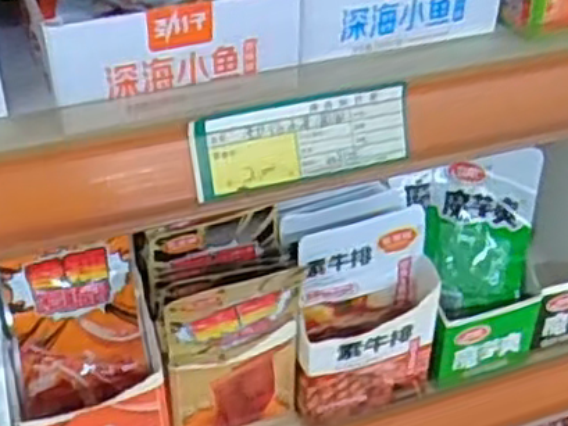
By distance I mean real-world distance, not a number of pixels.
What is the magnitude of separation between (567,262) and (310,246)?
245mm

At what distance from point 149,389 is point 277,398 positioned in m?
0.096

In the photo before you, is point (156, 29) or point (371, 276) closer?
point (156, 29)

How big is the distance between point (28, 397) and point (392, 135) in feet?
0.921

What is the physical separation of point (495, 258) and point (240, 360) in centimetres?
18.6

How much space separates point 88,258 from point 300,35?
19.8cm

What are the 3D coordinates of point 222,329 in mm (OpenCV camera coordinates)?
(-34, 64, 499)

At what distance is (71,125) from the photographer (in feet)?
1.281

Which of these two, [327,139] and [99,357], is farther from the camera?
[99,357]

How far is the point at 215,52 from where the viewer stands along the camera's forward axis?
1.286 ft

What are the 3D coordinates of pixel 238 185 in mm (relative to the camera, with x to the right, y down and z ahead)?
(-21, -13, 412)

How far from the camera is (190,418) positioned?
0.552 meters

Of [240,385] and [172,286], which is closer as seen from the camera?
[172,286]

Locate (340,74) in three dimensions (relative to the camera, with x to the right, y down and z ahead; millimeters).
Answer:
(27, -67, 439)

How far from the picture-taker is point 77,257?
52.5cm

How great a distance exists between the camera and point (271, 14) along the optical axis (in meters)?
0.394

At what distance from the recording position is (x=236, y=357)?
528mm

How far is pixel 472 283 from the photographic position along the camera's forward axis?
0.604 metres

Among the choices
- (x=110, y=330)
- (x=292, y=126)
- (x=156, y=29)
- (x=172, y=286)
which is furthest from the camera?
(x=110, y=330)

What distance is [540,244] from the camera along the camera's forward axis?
0.691m

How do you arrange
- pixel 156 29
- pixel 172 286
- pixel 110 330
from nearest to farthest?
pixel 156 29
pixel 172 286
pixel 110 330

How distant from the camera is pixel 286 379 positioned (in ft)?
1.852
